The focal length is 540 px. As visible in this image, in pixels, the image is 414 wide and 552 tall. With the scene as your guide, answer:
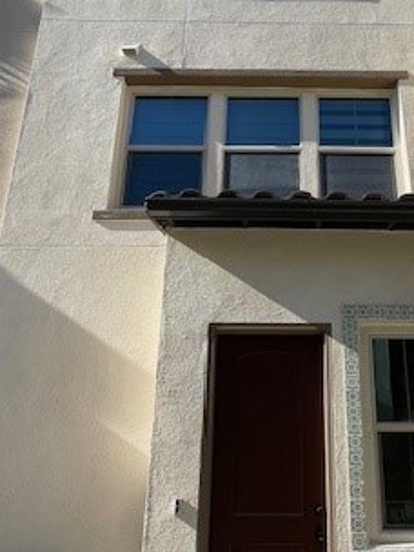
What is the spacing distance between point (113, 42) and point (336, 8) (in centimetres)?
300

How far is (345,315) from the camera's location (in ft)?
15.4

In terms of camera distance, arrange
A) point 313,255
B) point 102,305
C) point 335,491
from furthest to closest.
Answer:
point 102,305
point 313,255
point 335,491

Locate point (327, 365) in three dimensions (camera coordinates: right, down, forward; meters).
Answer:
(1.08, 0.81, 4.61)

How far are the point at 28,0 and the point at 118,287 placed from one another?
4.97 metres

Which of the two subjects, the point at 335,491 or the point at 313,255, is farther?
the point at 313,255

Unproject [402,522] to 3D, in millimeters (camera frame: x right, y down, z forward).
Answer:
(1646, 2087, 4185)

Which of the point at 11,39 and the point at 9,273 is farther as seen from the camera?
the point at 11,39

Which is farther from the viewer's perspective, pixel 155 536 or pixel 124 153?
pixel 124 153

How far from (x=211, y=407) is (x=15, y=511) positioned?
6.94ft

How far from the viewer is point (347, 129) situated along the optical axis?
22.4 ft

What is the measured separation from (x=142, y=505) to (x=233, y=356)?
1.64m

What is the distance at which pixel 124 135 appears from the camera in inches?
276

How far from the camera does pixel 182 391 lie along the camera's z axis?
4.62 meters

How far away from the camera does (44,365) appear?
5.65m

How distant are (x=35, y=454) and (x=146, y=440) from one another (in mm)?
1052

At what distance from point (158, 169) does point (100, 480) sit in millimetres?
3685

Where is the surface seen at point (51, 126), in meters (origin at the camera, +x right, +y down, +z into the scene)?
(-1.83, -1.77, 7.00)

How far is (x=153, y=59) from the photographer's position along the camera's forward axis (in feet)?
23.9

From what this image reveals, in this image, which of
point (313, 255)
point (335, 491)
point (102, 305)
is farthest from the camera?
point (102, 305)

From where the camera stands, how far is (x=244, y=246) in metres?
5.09

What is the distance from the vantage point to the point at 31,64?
25.4 ft

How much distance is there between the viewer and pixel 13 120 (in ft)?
24.8
